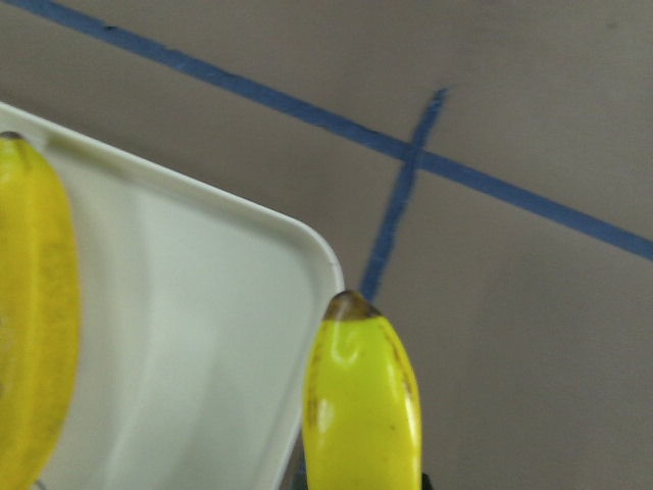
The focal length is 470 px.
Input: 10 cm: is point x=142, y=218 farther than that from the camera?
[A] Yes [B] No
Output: [A] Yes
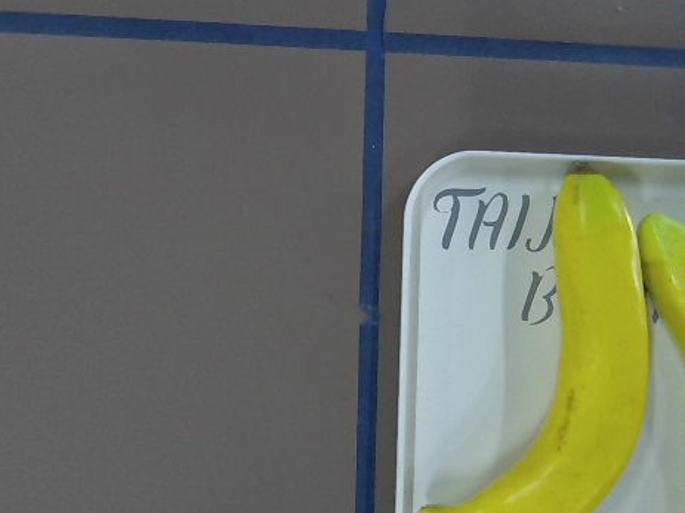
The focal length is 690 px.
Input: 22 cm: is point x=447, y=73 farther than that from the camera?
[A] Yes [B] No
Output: [A] Yes
